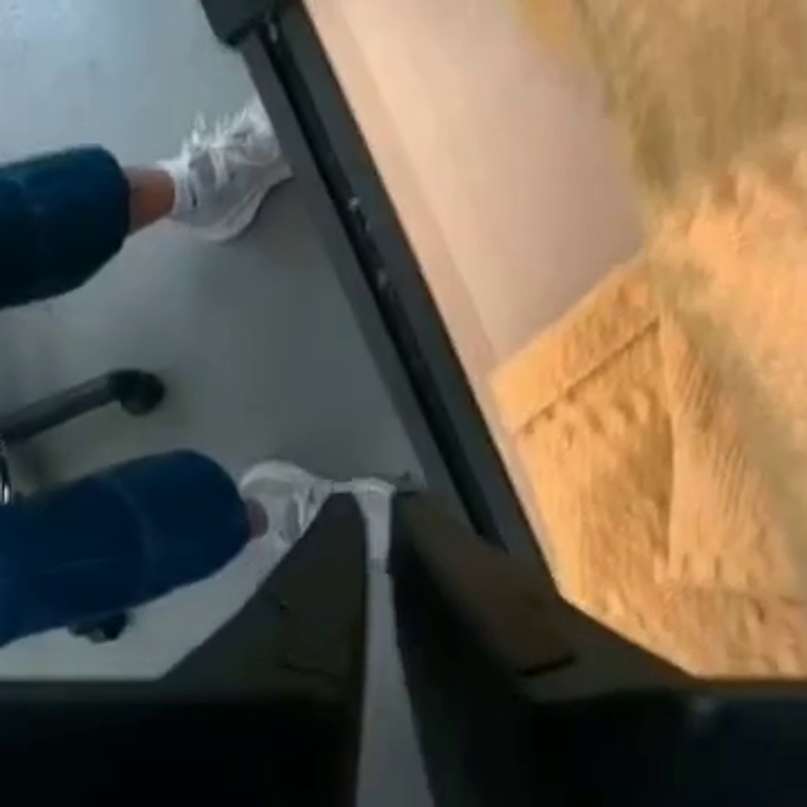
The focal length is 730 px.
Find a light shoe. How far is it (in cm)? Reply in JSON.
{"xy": [229, 167], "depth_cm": 87.7}
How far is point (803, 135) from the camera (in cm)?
8.0
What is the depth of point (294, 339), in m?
0.97
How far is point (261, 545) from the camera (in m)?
1.04
